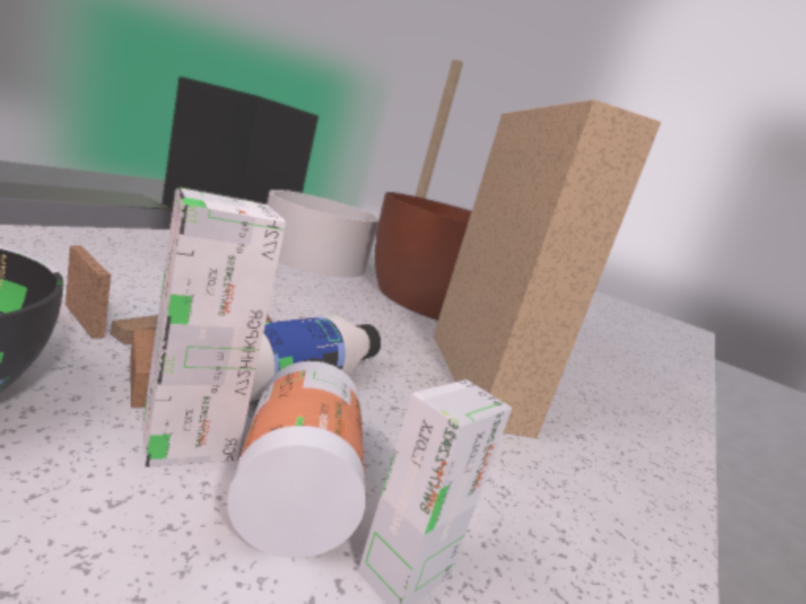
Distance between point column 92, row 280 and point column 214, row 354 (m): 0.172
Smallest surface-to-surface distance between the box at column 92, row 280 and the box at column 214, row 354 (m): 0.117
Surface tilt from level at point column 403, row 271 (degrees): 78
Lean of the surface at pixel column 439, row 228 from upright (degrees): 1
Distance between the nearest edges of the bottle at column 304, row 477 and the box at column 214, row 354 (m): 0.004
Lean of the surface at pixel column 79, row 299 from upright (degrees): 0
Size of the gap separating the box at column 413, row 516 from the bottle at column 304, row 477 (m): 0.006
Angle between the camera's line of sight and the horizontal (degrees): 16
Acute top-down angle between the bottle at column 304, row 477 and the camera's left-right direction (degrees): 84
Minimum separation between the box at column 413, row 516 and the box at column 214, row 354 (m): 0.094
